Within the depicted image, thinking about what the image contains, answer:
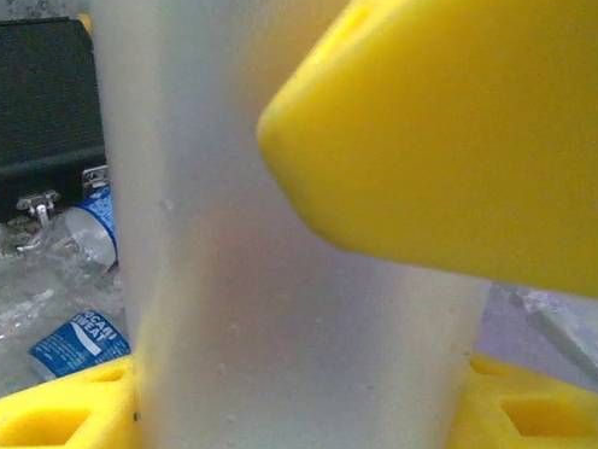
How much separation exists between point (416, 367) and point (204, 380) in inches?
1.11

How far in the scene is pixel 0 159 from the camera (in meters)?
0.36

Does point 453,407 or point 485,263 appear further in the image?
point 453,407

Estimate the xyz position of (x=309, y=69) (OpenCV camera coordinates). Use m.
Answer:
(0.001, -0.014, 0.042)

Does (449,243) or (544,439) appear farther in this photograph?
(544,439)

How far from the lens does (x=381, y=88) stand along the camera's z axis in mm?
35

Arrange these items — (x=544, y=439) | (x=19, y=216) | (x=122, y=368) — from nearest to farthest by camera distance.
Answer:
1. (x=544, y=439)
2. (x=122, y=368)
3. (x=19, y=216)

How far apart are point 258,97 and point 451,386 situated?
5.1cm

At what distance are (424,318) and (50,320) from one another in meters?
0.38

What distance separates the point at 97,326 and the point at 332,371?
296 millimetres

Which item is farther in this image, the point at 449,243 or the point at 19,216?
the point at 19,216

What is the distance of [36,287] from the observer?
0.38 meters

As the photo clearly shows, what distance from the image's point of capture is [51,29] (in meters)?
0.47

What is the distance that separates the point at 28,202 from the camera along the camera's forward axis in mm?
387

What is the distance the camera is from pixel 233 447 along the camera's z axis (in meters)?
0.07

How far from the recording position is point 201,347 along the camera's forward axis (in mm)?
62

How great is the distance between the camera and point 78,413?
69 millimetres

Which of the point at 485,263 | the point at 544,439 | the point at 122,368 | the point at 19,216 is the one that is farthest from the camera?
the point at 19,216

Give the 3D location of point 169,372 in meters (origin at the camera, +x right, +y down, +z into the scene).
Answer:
(-0.018, 0.020, 0.065)

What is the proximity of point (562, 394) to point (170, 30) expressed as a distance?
0.07 metres

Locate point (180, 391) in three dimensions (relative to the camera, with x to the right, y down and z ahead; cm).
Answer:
(-1.6, 2.3, 6.5)

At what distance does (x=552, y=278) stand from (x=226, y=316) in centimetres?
3.7

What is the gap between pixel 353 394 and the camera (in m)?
0.06
